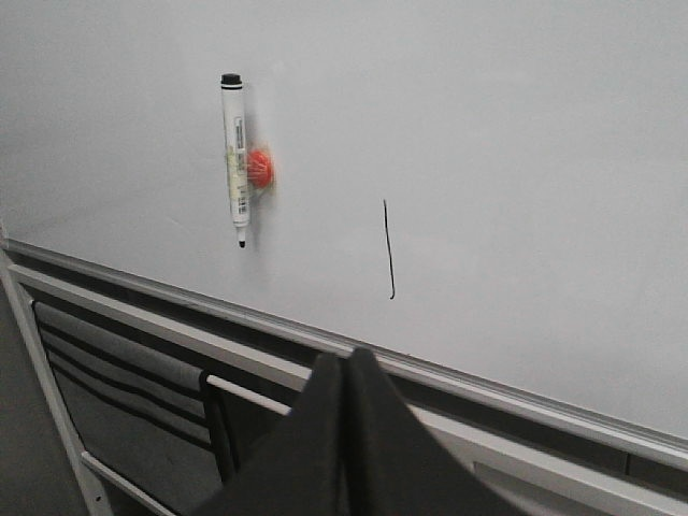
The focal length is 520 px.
> What's the range from the camera to pixel x=354, y=40? No need to be exact.
13 in
> camera to pixel x=516, y=132 distance pls
No need to be exact.
12 in
> From where this photo was taken, how far away is pixel x=564, y=57? No need to be exact.
11 in
